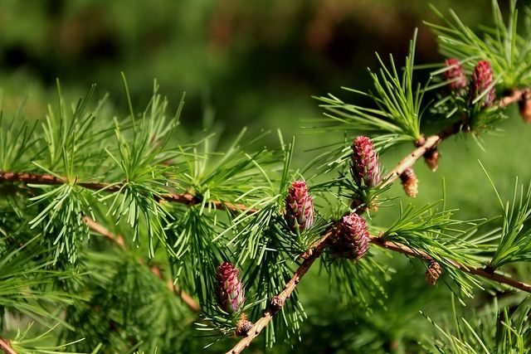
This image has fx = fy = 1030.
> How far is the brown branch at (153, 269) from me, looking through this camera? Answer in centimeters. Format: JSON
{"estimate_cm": 48.1}
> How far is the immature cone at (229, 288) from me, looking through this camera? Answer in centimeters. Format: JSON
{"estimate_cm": 37.3}
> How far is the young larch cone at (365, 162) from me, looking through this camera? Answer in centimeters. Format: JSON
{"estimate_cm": 38.4}
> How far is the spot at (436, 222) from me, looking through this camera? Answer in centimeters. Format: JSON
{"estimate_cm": 38.5}
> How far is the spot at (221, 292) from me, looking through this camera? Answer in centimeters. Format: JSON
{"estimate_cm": 37.3}
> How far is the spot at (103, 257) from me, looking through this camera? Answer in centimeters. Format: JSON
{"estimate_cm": 46.5}
